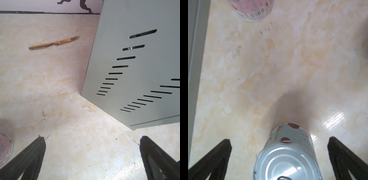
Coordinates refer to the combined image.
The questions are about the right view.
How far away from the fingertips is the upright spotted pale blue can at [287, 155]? about 1.1 inches
